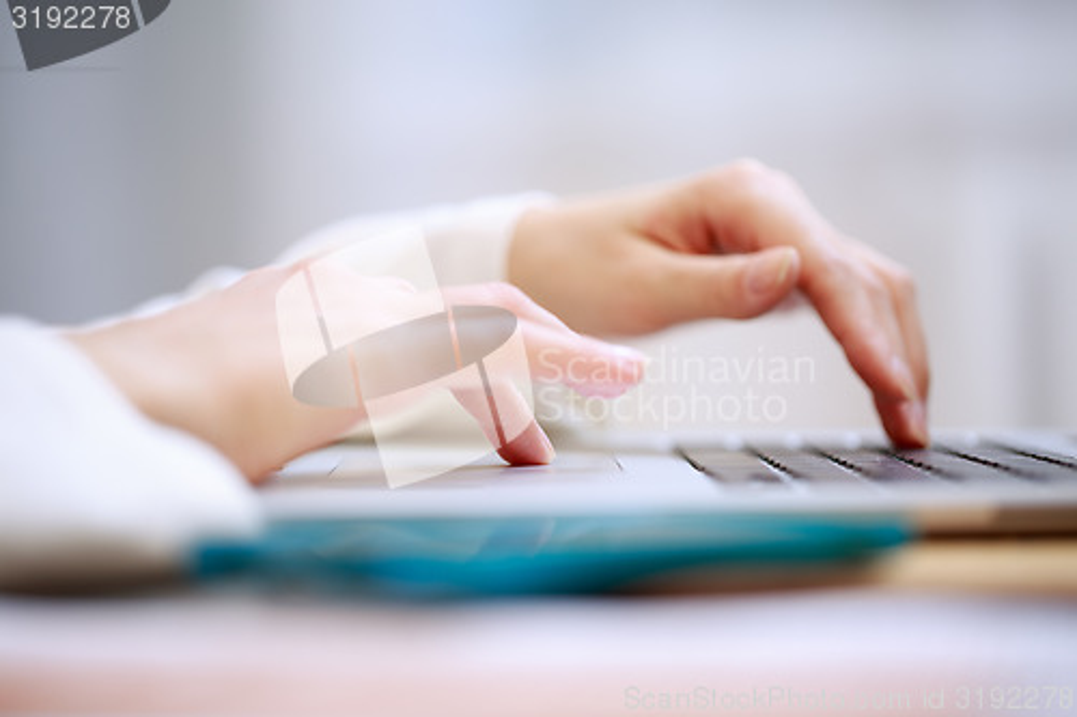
Input: The keyboard key at (879, 468) is how far from the camera? Use a full sentence.
Output: The distance between the lens and the keyboard key at (879, 468) is 27.0 centimeters.
